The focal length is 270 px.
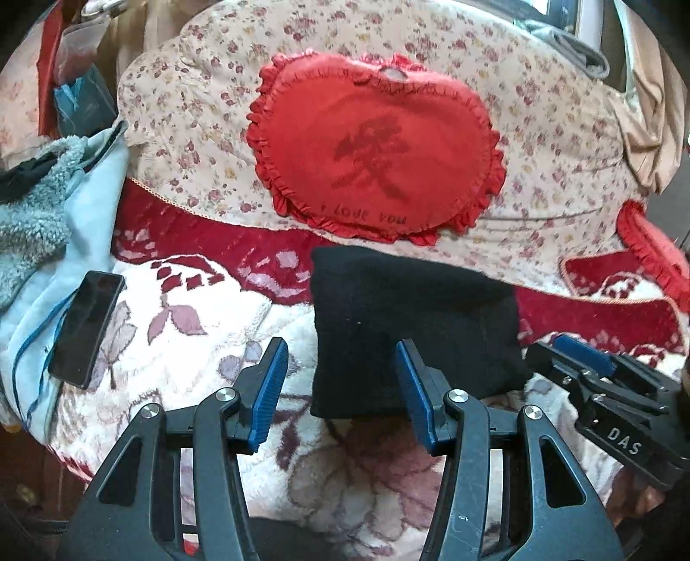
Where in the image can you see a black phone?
(86, 328)

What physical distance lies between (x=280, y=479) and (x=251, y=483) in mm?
25

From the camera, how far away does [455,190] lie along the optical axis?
372 mm

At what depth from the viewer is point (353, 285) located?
20.3cm

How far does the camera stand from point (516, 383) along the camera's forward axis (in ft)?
0.690

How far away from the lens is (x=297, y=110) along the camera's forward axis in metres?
0.323

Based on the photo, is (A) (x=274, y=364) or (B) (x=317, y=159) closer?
(A) (x=274, y=364)

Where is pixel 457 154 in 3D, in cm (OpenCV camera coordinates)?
(17.3, -19.2, 33.8)

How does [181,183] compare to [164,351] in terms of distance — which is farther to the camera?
[181,183]

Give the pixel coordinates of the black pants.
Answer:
(410, 319)

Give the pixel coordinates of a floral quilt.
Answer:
(539, 130)

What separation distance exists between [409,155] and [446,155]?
5.9 centimetres

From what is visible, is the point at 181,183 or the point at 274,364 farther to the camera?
the point at 181,183

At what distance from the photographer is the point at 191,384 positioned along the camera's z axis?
0.647 ft

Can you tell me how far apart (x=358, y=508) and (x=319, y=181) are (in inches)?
15.49

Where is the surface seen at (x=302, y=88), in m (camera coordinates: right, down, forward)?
(-0.056, -0.282, 0.308)

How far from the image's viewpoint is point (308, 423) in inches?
7.42

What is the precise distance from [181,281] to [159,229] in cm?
14.4

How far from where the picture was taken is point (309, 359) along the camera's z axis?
0.755 ft

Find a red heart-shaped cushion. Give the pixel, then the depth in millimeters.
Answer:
[375,160], 346 millimeters

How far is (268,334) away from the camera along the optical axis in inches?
9.51
